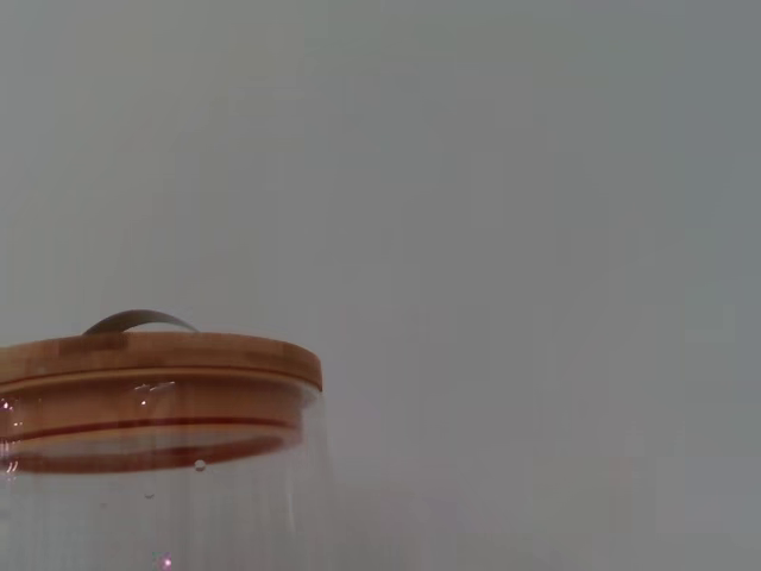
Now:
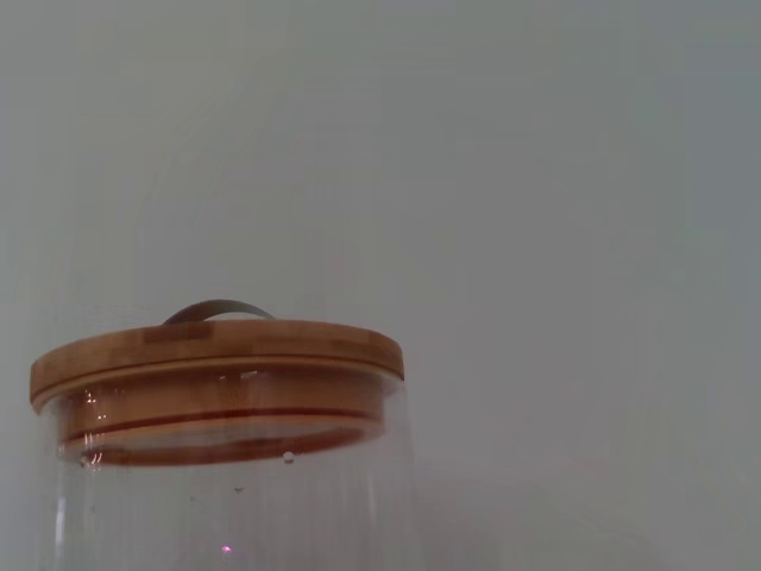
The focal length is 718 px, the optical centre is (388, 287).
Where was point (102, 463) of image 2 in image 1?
[19, 471]
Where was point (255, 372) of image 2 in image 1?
[172, 383]
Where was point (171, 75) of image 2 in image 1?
[101, 86]
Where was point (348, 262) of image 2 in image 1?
[274, 275]
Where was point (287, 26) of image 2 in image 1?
[218, 44]
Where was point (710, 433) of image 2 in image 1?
[606, 441]
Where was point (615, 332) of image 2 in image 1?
[522, 346]
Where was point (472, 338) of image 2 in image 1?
[391, 350]
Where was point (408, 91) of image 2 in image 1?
[334, 112]
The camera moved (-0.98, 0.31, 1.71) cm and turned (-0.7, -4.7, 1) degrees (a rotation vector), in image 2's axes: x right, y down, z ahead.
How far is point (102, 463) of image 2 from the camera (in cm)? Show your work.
Same point in image 1: (19, 471)
Lens distortion: small
Without the rotation = (19, 471) rotated by (0.7, 4.7, -1) degrees = (95, 461)
Shift in x = 95 - 102 = -7 px, too small to triangulate
Depth by eye ≈ 28.7 cm
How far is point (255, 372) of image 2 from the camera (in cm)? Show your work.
Same point in image 1: (172, 383)
Lens distortion: small
Without the rotation = (172, 383) rotated by (0.7, 4.7, -1) degrees = (237, 375)
Shift in x = 237 - 255 = -18 px
Pixels from centre = 237 - 388 = -151 px
Depth = (focal length * move right - pixels from centre * move ahead) / shift = (718 * (-0.98) - (-151) * 1.71) / (-18) = (-703.64 - (-258.21)) / (-18) = -445.43 / (-18) = 24.7 cm
